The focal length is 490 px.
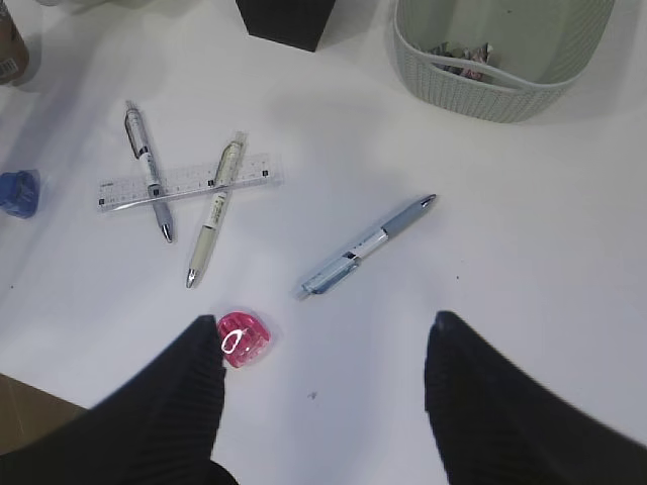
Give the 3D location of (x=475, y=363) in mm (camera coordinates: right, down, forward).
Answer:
(28, 26, 92)

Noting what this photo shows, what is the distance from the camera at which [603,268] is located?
1.321ft

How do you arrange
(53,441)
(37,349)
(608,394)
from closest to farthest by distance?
(53,441) < (608,394) < (37,349)

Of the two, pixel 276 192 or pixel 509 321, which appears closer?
pixel 509 321

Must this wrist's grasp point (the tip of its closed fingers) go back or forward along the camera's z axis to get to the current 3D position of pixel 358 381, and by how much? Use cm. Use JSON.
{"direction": "forward", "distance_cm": 27.8}

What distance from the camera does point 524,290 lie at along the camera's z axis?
405 mm

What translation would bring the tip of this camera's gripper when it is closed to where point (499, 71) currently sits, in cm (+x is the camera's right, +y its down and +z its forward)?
(12.5, -13.3, 23.2)

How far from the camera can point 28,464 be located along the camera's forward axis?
2.52 inches

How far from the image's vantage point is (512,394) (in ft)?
0.268

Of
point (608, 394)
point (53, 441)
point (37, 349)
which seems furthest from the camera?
point (37, 349)

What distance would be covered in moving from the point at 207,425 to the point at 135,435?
36 millimetres

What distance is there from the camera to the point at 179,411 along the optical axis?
0.088m

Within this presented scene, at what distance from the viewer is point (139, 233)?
17.75 inches

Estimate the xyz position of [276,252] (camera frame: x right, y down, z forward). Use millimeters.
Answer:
(-43, 26, 434)

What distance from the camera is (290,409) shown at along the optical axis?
0.399 m

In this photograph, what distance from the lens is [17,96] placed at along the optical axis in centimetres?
50.3

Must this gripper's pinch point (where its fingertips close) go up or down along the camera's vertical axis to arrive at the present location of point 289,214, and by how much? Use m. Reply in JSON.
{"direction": "up", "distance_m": 0.033}

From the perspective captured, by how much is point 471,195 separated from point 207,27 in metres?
0.308

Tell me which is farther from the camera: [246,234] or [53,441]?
[246,234]

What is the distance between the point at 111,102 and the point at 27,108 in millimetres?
87

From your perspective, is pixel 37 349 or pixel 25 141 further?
pixel 25 141

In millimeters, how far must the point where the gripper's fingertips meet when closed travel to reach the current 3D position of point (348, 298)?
299

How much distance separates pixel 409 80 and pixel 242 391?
0.980 ft

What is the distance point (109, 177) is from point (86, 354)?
0.161 metres

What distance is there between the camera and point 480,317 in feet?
1.320

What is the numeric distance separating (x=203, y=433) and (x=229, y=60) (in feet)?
1.453

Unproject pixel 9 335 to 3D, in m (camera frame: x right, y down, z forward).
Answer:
(-0.277, 0.099, 0.439)
